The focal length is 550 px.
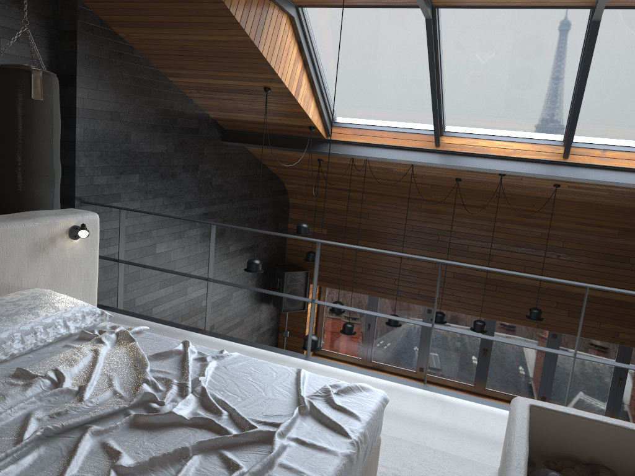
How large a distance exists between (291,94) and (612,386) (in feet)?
21.2

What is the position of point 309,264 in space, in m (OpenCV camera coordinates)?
(-0.13, 0.46, 9.24)

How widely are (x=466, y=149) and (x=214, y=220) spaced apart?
3.24 metres

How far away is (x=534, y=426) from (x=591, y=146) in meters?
3.98

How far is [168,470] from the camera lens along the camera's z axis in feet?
5.55

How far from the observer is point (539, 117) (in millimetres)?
5558

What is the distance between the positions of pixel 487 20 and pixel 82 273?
3893 millimetres

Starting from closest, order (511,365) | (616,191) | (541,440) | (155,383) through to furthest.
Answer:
1. (155,383)
2. (541,440)
3. (616,191)
4. (511,365)

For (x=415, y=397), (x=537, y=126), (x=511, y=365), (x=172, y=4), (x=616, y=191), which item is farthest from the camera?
(x=511, y=365)

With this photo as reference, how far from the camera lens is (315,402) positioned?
7.25 ft

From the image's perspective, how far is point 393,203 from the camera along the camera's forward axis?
839 centimetres

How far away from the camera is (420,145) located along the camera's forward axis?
20.2 feet

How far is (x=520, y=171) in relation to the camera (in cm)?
571

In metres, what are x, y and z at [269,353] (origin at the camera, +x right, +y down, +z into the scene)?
(-0.37, 0.90, 4.24)

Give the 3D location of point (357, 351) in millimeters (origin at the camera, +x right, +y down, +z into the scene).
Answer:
(701, 2005, 9644)

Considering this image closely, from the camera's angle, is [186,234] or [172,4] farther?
[186,234]

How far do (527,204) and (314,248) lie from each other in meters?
3.47

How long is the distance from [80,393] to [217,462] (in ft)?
2.26

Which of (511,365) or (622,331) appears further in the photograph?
(511,365)

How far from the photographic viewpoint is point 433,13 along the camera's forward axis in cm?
480

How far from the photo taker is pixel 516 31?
4823 millimetres

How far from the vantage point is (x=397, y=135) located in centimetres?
627

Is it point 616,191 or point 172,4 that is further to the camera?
point 616,191
